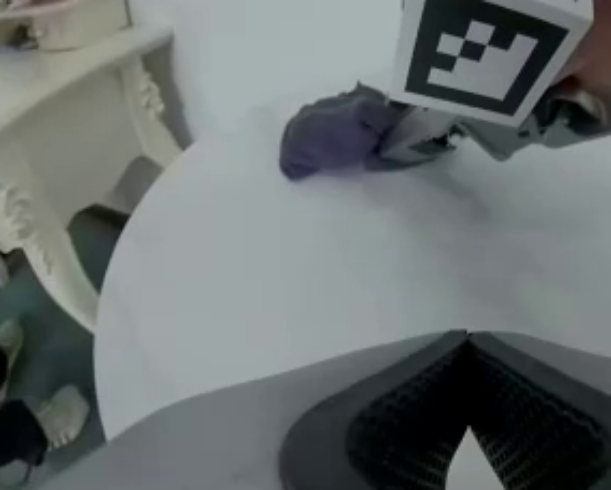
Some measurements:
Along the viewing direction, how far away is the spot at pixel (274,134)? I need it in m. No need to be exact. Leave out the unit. 0.30
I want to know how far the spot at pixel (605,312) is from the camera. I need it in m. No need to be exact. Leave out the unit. 0.14
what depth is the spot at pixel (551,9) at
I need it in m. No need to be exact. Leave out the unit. 0.06
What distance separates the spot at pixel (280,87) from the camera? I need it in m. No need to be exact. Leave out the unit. 0.62
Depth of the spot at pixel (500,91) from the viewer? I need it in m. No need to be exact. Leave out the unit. 0.11
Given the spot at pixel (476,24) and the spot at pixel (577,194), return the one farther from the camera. spot at pixel (577,194)
